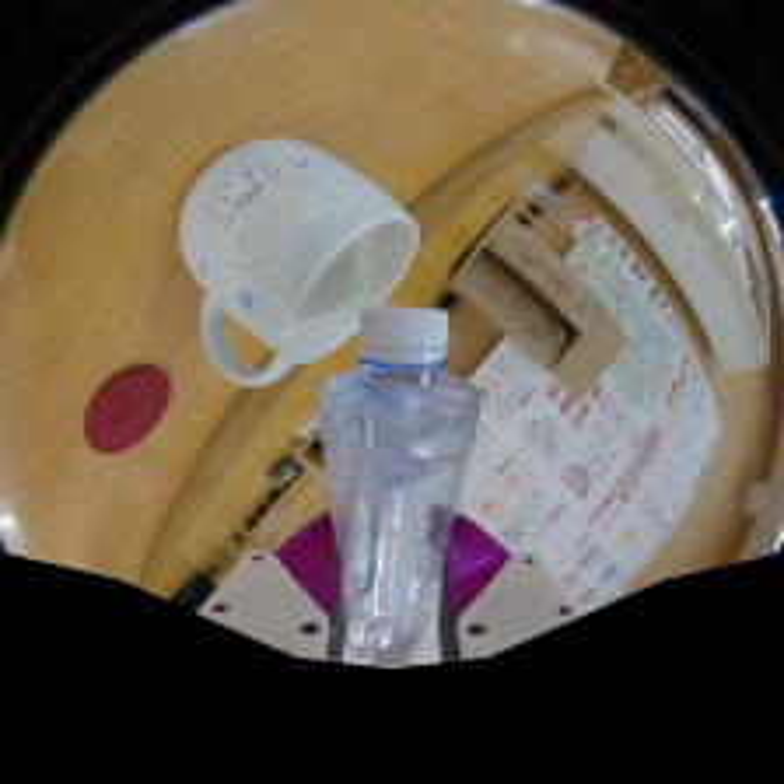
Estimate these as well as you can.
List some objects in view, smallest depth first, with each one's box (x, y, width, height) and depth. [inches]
1. white mug: [178, 140, 242, 248], 3.2 in
2. brown cardboard box: [452, 203, 174, 196], 24.6 in
3. printed paper sheet: [458, 217, 263, 395], 30.4 in

